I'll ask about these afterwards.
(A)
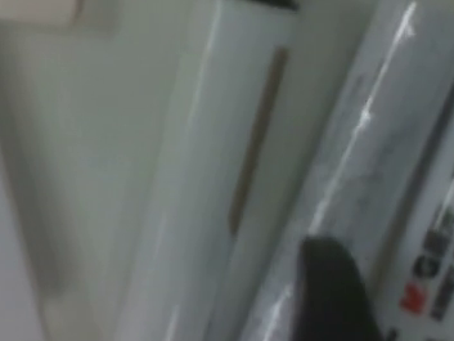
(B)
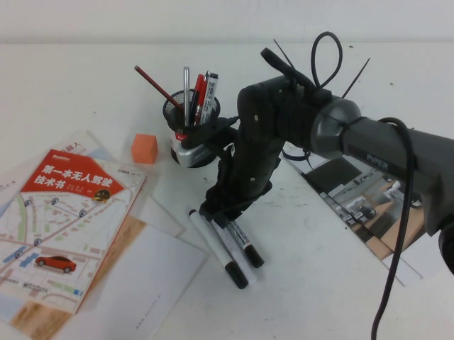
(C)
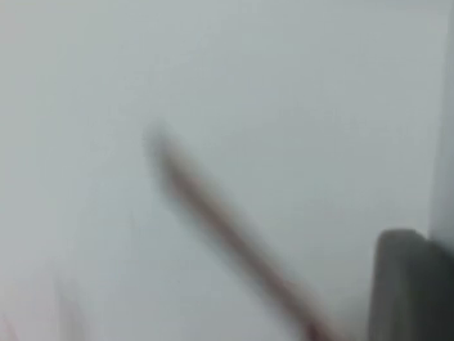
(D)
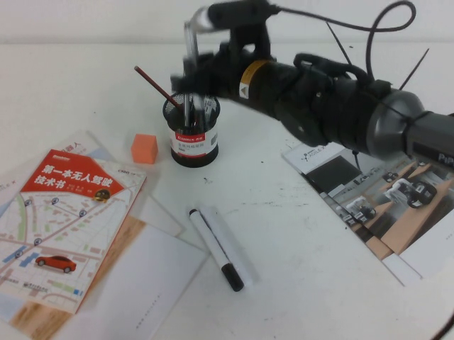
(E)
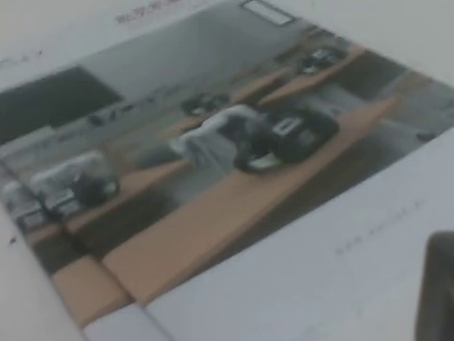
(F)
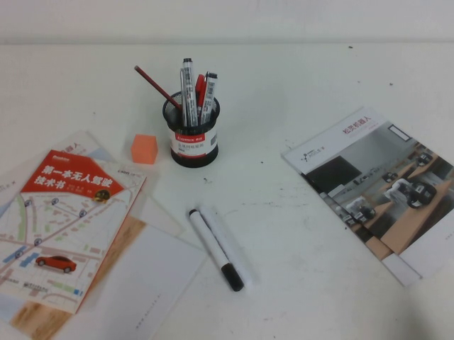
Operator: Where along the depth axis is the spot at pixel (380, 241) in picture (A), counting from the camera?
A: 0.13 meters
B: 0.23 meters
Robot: A
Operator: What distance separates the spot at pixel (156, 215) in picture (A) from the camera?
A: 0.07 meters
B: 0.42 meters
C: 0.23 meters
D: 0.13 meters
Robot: D
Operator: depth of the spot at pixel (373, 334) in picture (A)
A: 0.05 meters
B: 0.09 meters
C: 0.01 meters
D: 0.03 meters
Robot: B
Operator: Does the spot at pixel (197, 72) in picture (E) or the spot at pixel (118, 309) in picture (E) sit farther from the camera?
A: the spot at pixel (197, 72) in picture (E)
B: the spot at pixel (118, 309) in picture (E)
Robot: A
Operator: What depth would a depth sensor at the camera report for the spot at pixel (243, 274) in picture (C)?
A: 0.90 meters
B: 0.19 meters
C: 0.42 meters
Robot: C
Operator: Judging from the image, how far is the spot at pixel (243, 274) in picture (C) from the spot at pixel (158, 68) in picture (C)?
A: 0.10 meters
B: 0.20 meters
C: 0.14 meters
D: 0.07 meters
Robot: B
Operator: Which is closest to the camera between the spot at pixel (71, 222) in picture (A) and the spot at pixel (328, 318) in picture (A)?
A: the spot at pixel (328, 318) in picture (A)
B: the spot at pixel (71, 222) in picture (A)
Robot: A
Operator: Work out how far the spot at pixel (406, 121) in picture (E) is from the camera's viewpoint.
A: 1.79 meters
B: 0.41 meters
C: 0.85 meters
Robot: B
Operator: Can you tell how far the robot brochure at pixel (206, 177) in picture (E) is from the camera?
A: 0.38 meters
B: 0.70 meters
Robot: A
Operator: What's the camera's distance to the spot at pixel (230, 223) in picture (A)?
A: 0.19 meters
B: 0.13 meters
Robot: B
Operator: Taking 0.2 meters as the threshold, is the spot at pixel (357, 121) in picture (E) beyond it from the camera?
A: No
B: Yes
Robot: B
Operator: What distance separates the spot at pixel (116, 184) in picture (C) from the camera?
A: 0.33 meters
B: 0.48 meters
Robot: B
